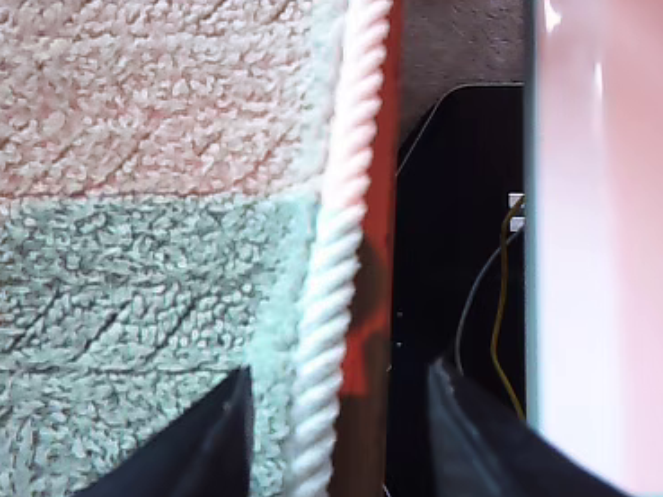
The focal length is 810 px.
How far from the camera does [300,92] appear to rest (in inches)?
7.72

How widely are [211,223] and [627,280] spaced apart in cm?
9.5

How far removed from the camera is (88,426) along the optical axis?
18.3cm

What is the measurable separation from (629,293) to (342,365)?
6.6cm

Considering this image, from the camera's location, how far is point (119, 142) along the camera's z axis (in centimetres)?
19.6

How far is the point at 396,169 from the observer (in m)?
0.20

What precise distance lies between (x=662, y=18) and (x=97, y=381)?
6.13 inches

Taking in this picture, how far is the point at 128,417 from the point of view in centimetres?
18.3

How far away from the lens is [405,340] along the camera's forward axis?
192 mm

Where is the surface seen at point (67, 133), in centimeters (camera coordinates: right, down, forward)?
(-6.5, -2.8, 19.7)

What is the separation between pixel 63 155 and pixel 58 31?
34mm

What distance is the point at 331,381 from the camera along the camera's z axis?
17.7 cm

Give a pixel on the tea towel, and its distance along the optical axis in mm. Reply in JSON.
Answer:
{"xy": [33, 113], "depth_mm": 198}

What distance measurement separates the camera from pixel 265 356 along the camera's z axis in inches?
7.20

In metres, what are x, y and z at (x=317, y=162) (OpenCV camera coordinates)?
(-0.003, -0.021, 0.192)
